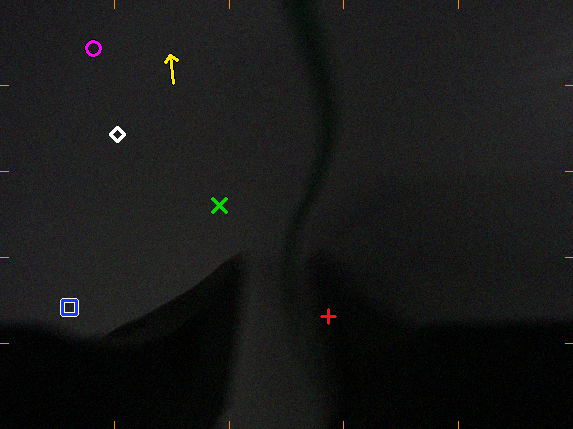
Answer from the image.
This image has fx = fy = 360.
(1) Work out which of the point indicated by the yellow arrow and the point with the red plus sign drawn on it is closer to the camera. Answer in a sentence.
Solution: The point with the red plus sign drawn on it is closer to the camera.
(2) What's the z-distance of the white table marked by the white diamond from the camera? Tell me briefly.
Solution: About 0.218 m.
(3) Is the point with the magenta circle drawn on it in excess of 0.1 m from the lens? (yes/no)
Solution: yes
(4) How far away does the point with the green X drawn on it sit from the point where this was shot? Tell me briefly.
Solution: I'd say 0.178 m.
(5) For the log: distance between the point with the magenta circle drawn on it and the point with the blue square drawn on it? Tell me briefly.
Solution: Just about 0.199 m.
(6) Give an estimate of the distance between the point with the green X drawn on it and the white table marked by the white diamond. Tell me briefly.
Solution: Somewhere around 0.094 m.
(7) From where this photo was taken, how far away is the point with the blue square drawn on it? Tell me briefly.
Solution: Depth: 0.285 m.
